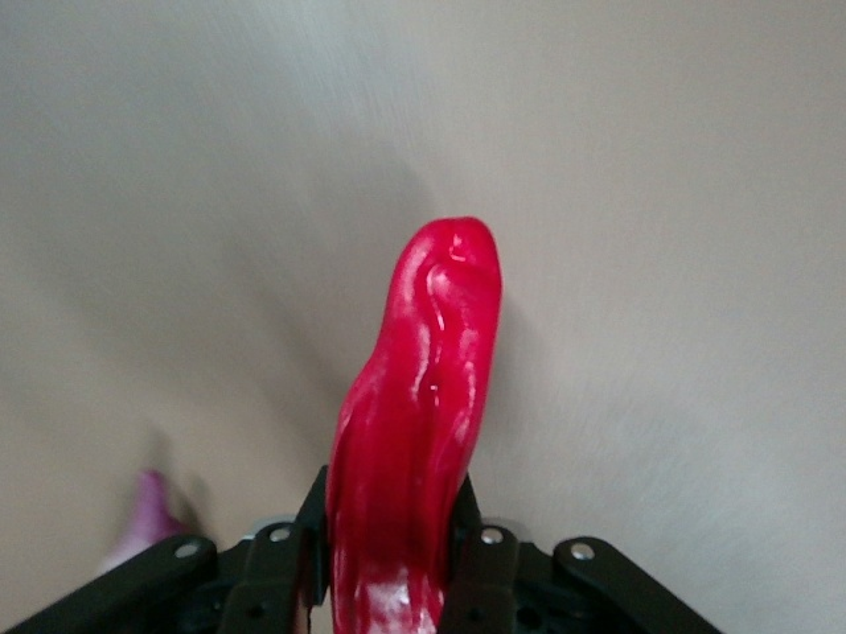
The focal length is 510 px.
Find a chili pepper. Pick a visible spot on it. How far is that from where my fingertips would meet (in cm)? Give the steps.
Where the fingertips would meet: pixel (395, 516), depth ≈ 16.4 cm
Chili pepper: pixel (410, 419), depth ≈ 11.2 cm
Ahead = object depth - fingertip depth = 11.2 - 16.4 = -5.2 cm
Right of the fingertips ≈ 0.7 cm
Down from the fingertips ≈ -4.1 cm
Total distance = √(ahead² + right² + down²) = √((-5.2)² + 0.7² + (-4.1)²) = 6.7 cm
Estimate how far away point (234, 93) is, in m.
0.179
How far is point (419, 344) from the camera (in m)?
0.112
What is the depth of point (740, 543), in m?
0.182
